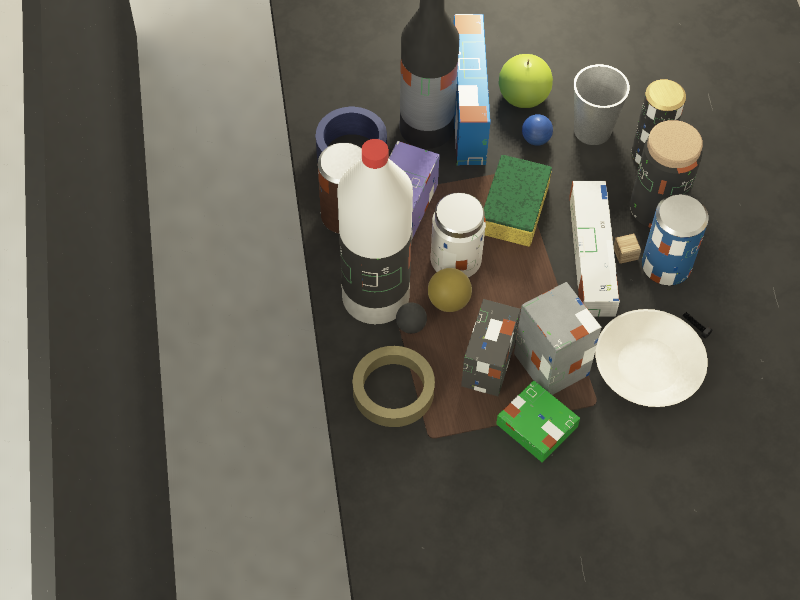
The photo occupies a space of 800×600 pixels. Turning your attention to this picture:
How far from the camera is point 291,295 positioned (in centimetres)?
259.7

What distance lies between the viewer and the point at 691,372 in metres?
1.801

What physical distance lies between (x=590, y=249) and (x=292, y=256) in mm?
895

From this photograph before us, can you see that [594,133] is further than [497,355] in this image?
Yes

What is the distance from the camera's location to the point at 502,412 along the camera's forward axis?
1.750m

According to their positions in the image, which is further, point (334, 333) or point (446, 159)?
point (446, 159)

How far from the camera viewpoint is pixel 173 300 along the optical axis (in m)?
2.589

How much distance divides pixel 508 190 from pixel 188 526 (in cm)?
84.9

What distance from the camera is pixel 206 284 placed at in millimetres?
2607

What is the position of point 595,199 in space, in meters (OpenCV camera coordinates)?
(0.260, -0.134, 1.908)

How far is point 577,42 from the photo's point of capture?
2.101 m

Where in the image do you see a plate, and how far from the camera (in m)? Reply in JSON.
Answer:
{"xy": [651, 358], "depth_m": 1.821}

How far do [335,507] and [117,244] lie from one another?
0.615 m

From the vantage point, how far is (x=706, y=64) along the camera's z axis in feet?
6.830

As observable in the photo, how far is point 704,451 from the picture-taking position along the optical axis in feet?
5.769

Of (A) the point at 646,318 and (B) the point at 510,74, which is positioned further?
(B) the point at 510,74

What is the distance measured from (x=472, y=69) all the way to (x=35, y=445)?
90.4 centimetres

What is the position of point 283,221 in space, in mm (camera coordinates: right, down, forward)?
(-218, -147, 2681)
